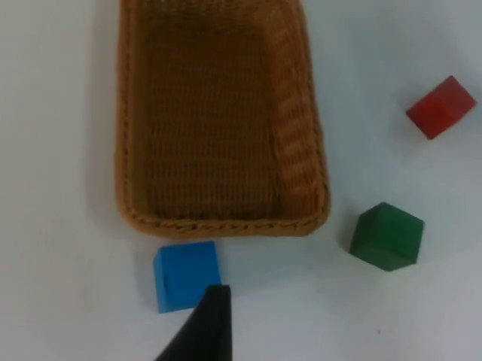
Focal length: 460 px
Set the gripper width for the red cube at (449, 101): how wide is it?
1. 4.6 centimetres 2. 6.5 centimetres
1. 4.6 centimetres
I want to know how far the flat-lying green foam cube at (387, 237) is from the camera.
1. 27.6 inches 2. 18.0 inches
2. 18.0 inches
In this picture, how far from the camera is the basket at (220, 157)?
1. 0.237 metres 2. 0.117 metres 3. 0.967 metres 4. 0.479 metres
4. 0.479 metres
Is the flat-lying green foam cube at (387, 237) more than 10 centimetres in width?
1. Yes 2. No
2. No
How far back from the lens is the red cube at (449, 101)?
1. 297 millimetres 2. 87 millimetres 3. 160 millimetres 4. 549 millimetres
4. 549 millimetres
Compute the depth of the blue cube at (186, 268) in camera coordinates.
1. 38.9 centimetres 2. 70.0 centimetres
1. 38.9 centimetres
